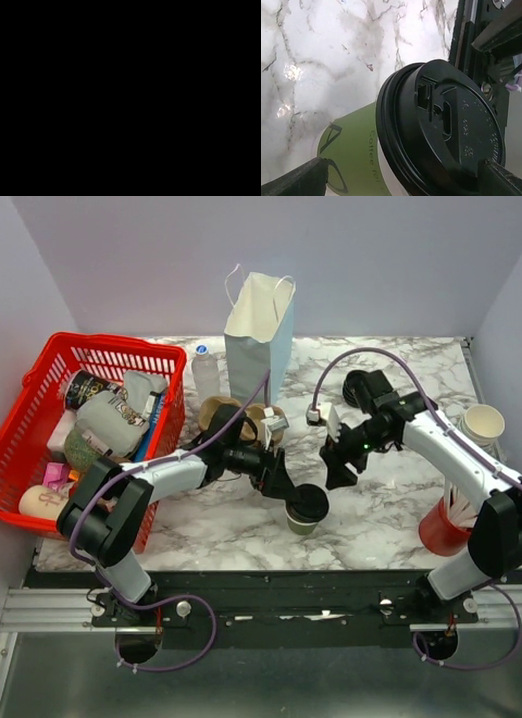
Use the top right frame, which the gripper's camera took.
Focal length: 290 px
- forward reach from the jaw tips to the olive-green cup at (360,164): 1.1 cm
- the black sip lid at (442,141) separation from fingertips: 2.5 cm
- required lateral move for the olive-green cup at (360,164): left
